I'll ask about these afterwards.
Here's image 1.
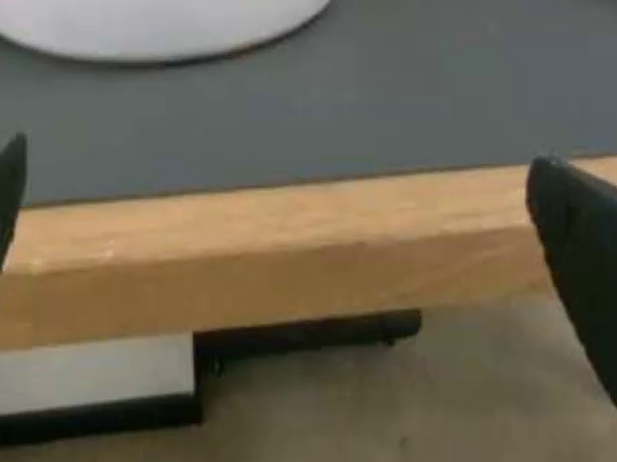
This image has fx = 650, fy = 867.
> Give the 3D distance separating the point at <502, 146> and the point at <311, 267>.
approx. 3.1in
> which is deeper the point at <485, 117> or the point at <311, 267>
the point at <485, 117>
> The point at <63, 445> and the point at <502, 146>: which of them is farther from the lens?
the point at <63, 445>
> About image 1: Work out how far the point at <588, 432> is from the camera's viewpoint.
approx. 47.8in
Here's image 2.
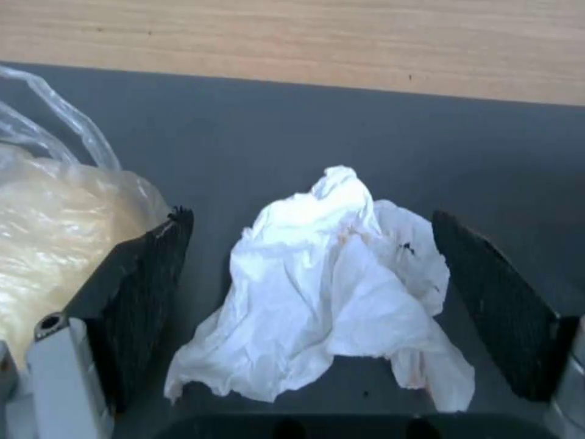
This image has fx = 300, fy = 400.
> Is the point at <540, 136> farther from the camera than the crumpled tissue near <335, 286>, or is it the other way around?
the point at <540, 136>
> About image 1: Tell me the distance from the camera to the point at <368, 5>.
approx. 12.3in
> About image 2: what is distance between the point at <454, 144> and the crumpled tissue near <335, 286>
approx. 5.2in
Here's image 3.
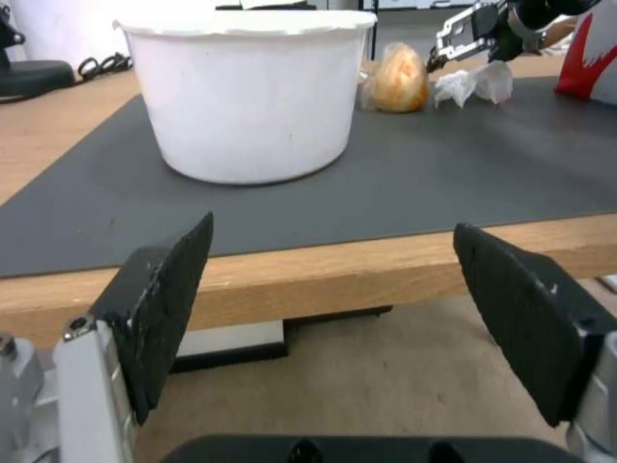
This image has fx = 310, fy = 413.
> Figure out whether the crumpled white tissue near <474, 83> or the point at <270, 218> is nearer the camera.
the point at <270, 218>
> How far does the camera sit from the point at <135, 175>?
approx. 10.8in
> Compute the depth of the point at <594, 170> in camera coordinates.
approx. 10.6in
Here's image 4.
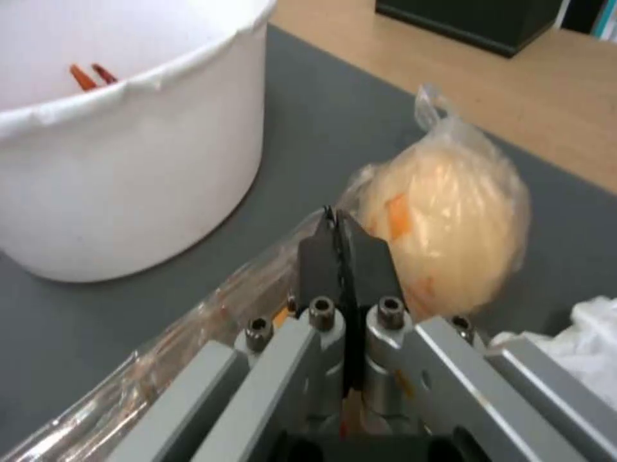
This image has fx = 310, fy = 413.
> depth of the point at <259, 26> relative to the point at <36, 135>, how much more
approx. 2.1in
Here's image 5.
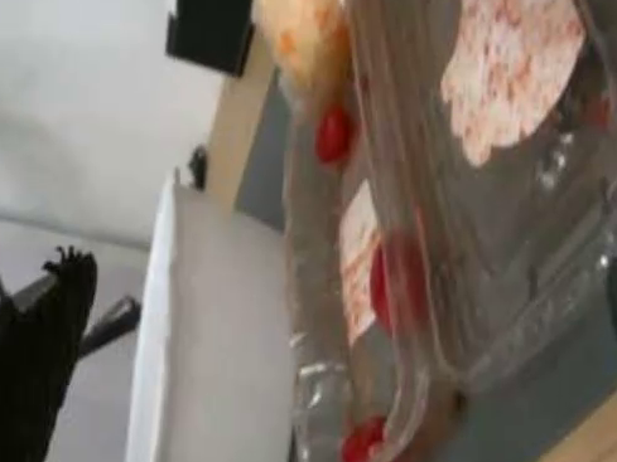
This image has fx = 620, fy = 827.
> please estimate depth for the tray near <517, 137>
approx. 7.5in
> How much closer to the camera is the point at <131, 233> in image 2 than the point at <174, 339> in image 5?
9.6in
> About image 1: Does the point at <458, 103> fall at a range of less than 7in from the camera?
no
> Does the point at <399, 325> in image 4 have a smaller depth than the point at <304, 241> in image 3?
yes
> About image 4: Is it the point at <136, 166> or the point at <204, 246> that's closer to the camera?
the point at <136, 166>
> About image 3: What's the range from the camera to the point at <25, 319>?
approx. 6.6in
